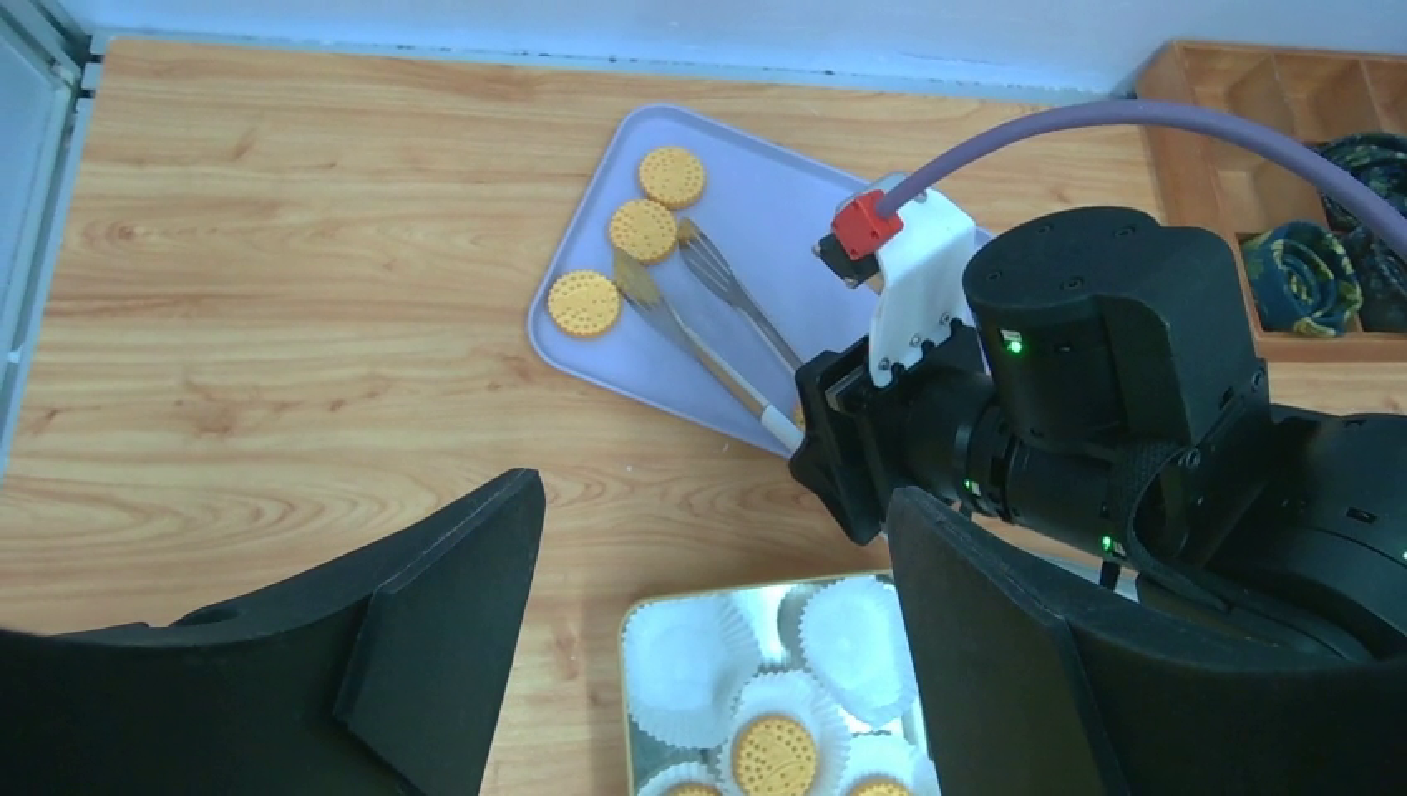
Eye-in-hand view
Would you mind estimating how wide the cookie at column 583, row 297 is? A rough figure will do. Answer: About 5 centimetres.
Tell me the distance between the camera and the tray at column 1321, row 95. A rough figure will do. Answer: About 62 centimetres.
